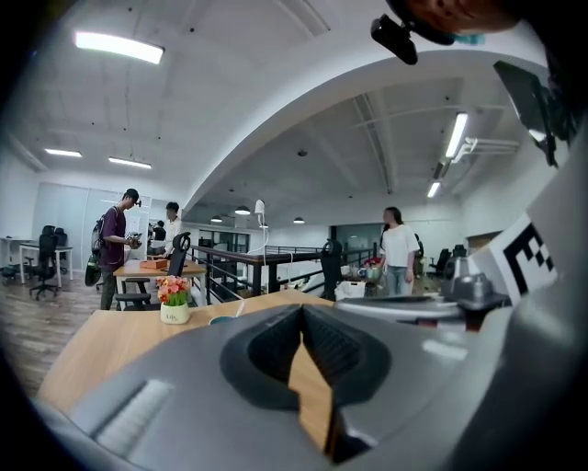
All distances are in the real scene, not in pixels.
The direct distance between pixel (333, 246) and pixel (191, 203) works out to three hundred eighty-four centimetres.
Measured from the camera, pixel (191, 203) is three hundred nineteen centimetres away.
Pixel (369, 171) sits three hundred eighty-five centimetres from the camera.
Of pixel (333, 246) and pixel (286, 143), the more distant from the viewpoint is pixel (286, 143).
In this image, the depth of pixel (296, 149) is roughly three hundred four centimetres.
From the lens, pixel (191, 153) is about two hundred ninety-four centimetres away.
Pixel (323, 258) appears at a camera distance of one hundred twenty-six centimetres.
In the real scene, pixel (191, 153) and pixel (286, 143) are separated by two hundred sixty-five centimetres, point to point.
